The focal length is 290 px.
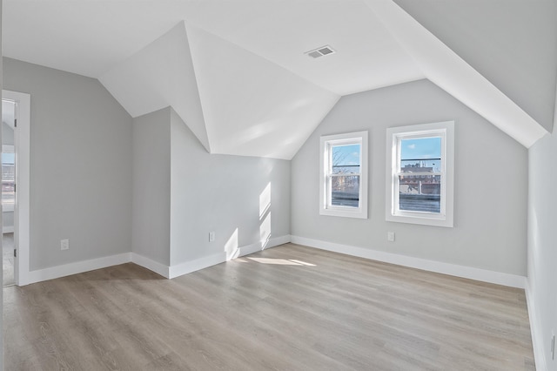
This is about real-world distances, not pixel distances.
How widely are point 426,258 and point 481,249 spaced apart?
2.15 feet

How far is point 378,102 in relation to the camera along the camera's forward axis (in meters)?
4.35

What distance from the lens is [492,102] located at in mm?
2254

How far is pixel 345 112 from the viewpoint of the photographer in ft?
15.5

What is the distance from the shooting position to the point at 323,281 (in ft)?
11.6

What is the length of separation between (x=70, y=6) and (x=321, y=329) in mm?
3324

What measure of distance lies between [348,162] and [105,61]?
12.0 feet

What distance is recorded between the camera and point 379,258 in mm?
4348

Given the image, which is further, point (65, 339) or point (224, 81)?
point (224, 81)

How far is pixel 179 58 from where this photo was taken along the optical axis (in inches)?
116

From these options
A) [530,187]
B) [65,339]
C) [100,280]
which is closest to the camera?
[65,339]

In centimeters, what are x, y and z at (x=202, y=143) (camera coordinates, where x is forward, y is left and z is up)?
(399, 104, 58)

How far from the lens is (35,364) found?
2.01 metres

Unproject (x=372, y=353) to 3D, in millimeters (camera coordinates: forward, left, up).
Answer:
(2143, -694, -1231)

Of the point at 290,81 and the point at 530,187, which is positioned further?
the point at 290,81

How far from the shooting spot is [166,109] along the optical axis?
3725mm

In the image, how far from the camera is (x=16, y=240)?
3367mm

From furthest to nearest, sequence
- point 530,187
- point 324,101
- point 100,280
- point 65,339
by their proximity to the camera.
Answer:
point 324,101 > point 100,280 > point 530,187 > point 65,339

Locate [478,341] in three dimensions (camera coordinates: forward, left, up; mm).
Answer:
(2281, -1562, -1222)

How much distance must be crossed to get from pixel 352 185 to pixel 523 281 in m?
2.42

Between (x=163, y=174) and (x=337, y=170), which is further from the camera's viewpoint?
(x=337, y=170)

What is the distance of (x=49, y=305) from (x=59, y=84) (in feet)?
8.53

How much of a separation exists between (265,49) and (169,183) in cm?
197
